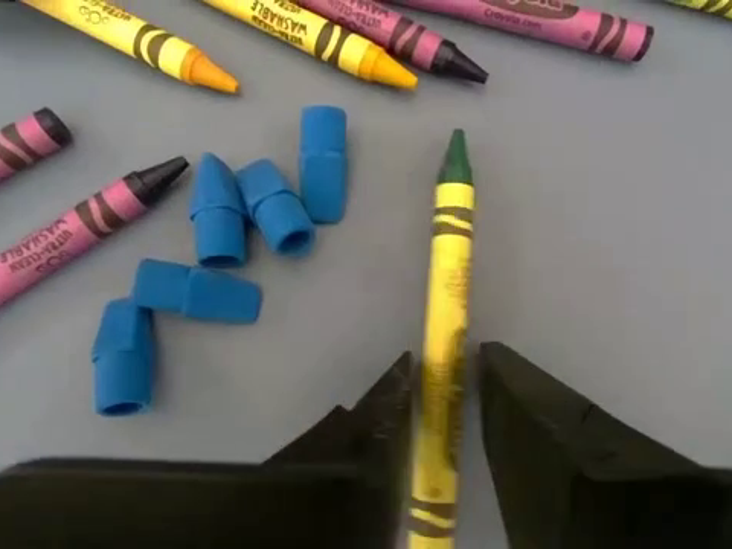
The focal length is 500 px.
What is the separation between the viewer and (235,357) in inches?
4.25

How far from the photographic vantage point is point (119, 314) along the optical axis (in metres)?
0.102

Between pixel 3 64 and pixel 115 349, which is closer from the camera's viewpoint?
pixel 115 349

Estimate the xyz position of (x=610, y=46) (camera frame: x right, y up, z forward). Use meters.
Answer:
(0.059, 0.054, 0.115)

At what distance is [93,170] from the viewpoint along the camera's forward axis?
0.378 ft

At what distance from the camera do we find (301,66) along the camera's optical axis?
0.119m

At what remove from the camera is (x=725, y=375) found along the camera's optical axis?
0.349 feet

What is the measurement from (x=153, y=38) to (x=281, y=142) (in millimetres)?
36

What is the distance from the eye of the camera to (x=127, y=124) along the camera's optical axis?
117 millimetres

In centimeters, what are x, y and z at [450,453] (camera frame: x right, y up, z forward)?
(1.6, -3.5, 9.5)

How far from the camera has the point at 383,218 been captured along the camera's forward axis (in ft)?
0.370

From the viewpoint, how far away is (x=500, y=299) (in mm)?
110

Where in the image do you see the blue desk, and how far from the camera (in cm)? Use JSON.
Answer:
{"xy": [656, 229], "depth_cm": 11.2}

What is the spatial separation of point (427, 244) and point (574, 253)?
3.4 cm

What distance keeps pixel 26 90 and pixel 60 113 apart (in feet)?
0.033

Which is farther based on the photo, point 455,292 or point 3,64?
point 3,64

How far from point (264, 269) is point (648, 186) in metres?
0.091
